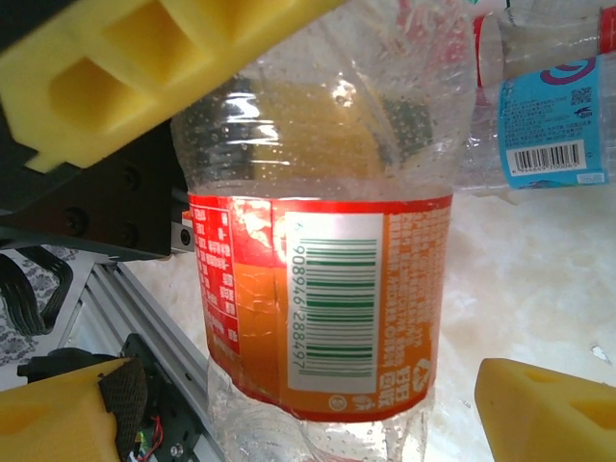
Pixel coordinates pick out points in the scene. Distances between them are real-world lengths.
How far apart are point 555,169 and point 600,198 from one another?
5.6 cm

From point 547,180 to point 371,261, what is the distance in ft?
0.671

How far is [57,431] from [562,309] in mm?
265

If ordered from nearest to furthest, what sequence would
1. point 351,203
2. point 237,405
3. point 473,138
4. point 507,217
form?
point 351,203, point 237,405, point 473,138, point 507,217

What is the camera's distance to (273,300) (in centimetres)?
6.7

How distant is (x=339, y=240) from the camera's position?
6.2cm

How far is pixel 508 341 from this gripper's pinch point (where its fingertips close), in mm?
206

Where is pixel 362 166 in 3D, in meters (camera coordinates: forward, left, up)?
(0.063, -0.009, 0.011)

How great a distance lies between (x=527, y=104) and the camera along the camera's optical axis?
208 millimetres

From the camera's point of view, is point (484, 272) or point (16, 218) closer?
point (16, 218)

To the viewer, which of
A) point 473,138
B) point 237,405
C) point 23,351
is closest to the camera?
point 237,405

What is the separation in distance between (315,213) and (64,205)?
5.4 cm

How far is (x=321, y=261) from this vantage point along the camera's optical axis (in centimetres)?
6.3

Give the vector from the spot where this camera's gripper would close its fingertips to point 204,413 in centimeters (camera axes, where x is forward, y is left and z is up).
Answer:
(31.0, 11.2, -15.6)

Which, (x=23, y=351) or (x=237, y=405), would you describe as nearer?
(x=237, y=405)

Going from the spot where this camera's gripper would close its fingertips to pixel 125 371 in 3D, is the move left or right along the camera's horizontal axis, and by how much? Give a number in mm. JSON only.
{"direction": "left", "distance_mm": 42}

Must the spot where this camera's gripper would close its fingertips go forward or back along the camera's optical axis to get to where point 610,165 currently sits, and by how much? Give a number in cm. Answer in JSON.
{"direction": "forward", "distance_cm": 9.9}

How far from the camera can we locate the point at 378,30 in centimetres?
6.5

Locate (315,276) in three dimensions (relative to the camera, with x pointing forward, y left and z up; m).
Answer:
(0.064, -0.001, -0.007)

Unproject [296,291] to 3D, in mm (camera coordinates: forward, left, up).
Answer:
(65, 2, -10)

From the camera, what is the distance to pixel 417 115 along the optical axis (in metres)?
0.067

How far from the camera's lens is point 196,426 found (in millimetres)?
402

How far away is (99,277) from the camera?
65.1 centimetres

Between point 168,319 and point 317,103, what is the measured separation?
488 millimetres

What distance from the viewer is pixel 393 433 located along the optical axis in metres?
0.075

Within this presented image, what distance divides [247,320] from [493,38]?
0.880 feet

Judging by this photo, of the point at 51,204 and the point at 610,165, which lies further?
the point at 610,165
